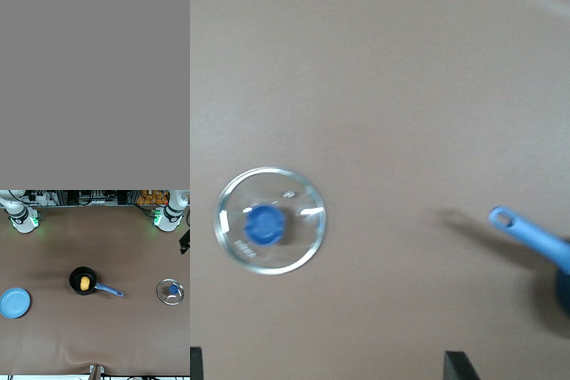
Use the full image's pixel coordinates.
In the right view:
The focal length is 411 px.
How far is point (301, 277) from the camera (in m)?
0.670
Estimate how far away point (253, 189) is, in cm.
65.3
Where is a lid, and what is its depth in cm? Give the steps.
Position in the image: (270, 221)
Opposite edges: (232, 181), (309, 258)
Span in the image = √((309 - 232)² + (258 - 181)²) = 109 px
Real span ≈ 17.3 cm
Distance from the camera = focal length × real span / span in the image = 411 × 17.3 / 109 = 65.2 cm
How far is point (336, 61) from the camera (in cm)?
63.4
